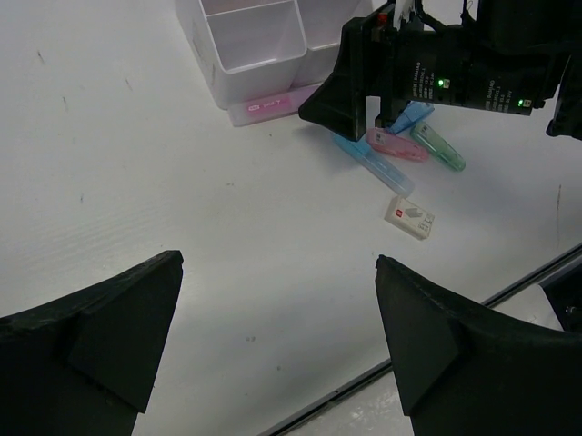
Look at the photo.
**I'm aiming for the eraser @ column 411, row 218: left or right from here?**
Right, judging by the image.

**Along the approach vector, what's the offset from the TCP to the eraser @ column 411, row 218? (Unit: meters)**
0.186 meters from the fingertips.

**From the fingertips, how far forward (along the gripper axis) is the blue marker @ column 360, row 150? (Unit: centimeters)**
I'd say 24.8 centimeters.

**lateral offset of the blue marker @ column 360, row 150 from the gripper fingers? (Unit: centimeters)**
Roughly 8.5 centimeters to the right.

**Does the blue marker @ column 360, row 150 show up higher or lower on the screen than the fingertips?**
The blue marker @ column 360, row 150 is higher in the photo.

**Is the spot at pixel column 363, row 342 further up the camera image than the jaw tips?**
No.

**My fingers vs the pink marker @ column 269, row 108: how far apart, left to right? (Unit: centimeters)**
Should be 2.1 centimeters to the left.

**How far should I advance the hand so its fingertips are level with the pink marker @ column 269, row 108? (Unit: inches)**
10.7 inches forward.

